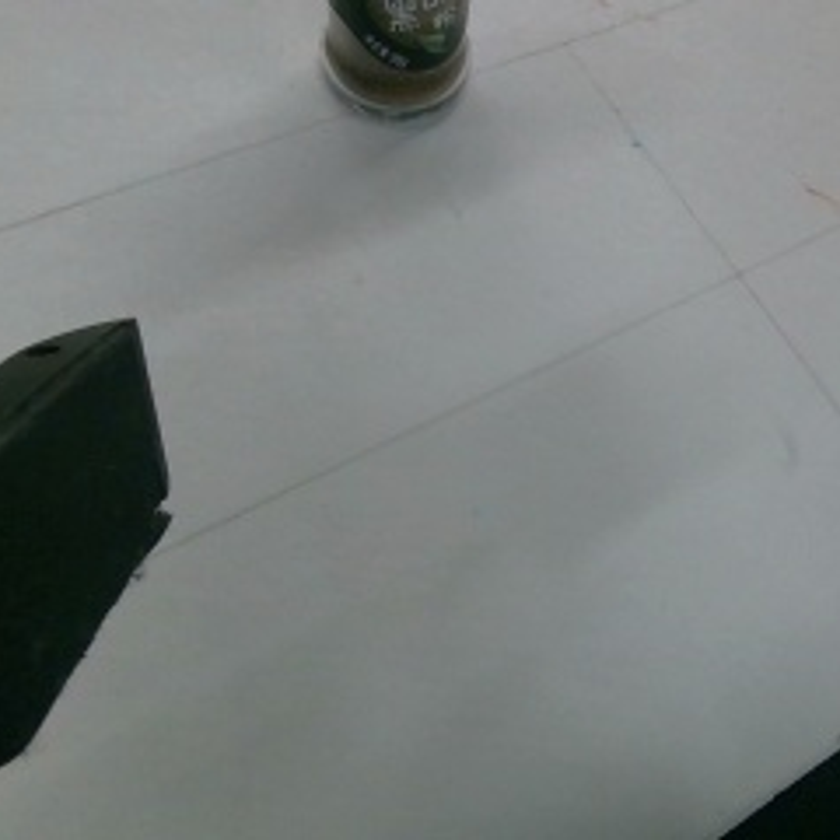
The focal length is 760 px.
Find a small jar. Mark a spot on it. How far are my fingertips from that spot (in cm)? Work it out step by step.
Where the fingertips would meet: pixel (527, 387), depth ≈ 10.8 cm
Small jar: pixel (393, 40), depth ≈ 19.1 cm
Ahead = object depth - fingertip depth = 19.1 - 10.8 = 8.3 cm
Right of the fingertips ≈ -3.0 cm
Down from the fingertips ≈ -9.2 cm
Total distance = sqrt(ahead^2 + right^2 + down^2) = sqrt(8.3^2 + (-3.0)^2 + (-9.2)^2) = 12.7 cm
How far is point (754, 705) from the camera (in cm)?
16.5
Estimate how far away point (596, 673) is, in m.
0.163
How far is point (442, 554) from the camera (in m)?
0.169
